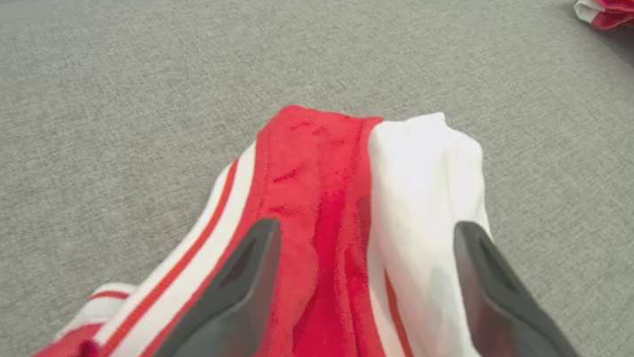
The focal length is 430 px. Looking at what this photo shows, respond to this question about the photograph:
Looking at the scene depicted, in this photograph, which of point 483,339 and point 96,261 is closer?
point 483,339

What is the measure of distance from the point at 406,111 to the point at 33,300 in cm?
17.1

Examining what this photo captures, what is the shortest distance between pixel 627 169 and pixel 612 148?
0.01 metres

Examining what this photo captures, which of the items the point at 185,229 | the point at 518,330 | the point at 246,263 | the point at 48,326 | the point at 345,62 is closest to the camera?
the point at 518,330

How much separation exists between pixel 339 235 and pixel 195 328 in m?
0.07

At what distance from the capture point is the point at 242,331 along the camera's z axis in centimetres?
8.0

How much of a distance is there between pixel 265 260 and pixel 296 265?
0.130 ft

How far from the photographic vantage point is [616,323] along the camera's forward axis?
157 millimetres

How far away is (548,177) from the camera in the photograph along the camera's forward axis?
201 mm

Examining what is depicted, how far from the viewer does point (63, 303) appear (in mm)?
137

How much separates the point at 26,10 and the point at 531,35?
1.009 ft

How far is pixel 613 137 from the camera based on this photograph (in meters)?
0.23

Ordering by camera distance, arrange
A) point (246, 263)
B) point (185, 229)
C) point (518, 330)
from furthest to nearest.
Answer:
point (185, 229) > point (246, 263) > point (518, 330)

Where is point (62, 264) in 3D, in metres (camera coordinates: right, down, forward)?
(-0.084, 0.029, 0.146)

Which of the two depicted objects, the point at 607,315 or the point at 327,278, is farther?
the point at 607,315

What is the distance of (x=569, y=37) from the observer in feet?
0.97

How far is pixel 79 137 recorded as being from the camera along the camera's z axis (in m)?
0.18

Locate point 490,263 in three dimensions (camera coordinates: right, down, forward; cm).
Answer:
(3.7, 1.8, 8.7)

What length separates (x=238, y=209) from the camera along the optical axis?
0.14 m

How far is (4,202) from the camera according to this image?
0.16 metres

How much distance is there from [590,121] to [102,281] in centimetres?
25.2

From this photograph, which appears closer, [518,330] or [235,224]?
[518,330]

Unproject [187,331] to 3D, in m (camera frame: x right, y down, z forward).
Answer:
(-0.022, 0.027, 0.074)
